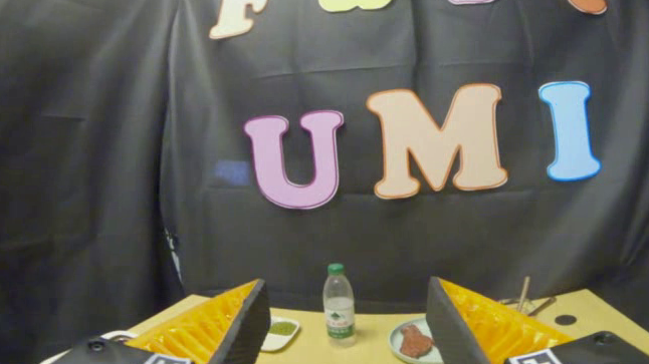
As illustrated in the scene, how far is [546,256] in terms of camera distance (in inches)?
30.17

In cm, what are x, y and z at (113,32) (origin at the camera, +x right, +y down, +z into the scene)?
(-77.4, -58.0, 87.6)

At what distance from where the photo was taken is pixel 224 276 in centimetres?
104.7

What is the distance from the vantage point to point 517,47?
76.5 cm

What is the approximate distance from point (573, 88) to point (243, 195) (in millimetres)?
1080

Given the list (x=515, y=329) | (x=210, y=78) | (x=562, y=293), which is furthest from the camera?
(x=210, y=78)

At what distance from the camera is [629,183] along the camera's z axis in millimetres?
648

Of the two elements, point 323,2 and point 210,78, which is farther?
point 210,78

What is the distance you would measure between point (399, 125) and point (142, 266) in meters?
0.95

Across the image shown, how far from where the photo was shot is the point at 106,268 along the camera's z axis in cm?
83.1

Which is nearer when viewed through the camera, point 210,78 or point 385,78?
point 385,78

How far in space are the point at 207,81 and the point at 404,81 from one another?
0.66 m

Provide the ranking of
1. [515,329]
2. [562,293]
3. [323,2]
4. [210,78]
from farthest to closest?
[210,78], [323,2], [562,293], [515,329]

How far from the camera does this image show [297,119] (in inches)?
37.84

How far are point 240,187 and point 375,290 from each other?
549 mm

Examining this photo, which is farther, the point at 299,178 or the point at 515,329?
the point at 299,178

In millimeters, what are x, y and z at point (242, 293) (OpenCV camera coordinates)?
(-37, 56, 135)

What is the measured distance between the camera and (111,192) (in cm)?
89.4

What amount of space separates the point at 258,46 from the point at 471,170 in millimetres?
801

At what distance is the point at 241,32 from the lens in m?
1.00

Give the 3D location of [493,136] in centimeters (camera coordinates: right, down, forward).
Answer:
(45.9, -13.6, 80.5)

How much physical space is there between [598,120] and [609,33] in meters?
0.37

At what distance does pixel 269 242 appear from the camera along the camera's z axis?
3.308 feet
